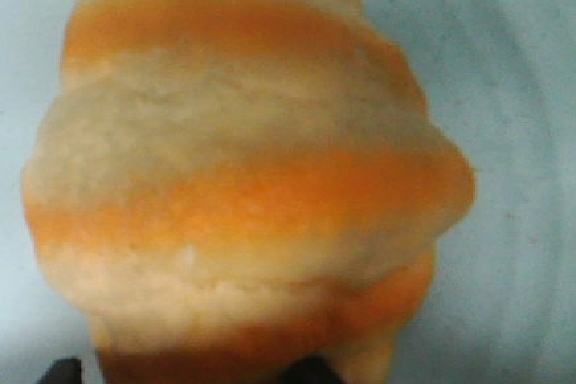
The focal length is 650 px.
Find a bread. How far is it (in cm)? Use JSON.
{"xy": [244, 186], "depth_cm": 9.7}
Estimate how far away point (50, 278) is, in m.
0.107
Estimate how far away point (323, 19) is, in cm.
11.3
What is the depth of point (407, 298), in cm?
12.1
